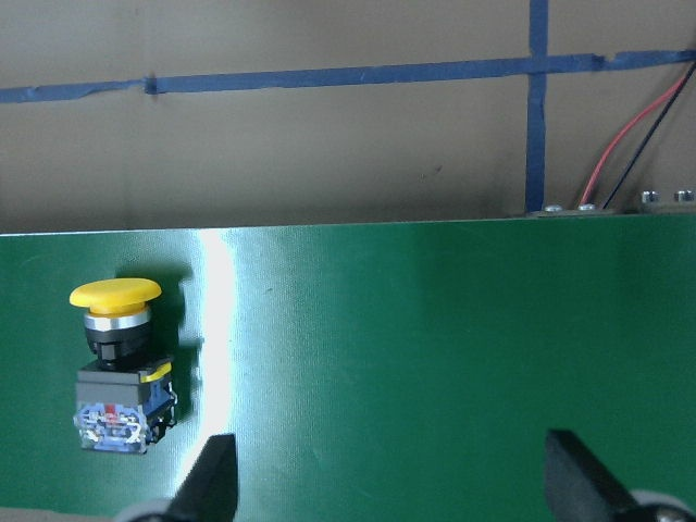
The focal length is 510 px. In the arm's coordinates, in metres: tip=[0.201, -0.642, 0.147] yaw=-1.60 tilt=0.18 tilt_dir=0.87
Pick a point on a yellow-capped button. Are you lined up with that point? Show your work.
Yellow-capped button: at (114, 298)
Where the gripper would land: (400, 381)
Offset right in the picture ≈ -0.131 m
Offset up in the picture ≈ 0.043 m
Picture right, in the arm's axes = (cos(yaw), sin(yaw)) = (cos(-1.60), sin(-1.60)) = (-0.029, -1.000)
Picture up, in the arm's axes = (-sin(yaw), cos(yaw)) = (1.000, -0.029)
Move = offset right * picture right + offset up * picture up = -0.131 * (-0.029, -1.000) + 0.043 * (1.000, -0.029) = (0.047, 0.130) m
Goal = tip + move = (0.201, -0.642) + (0.047, 0.130) = (0.248, -0.512) m
Distance to move = sqrt(0.047^2 + 0.130^2) = 0.138 m
Lined up (within 0.02 m)? 0.138 >= 0.02, so no
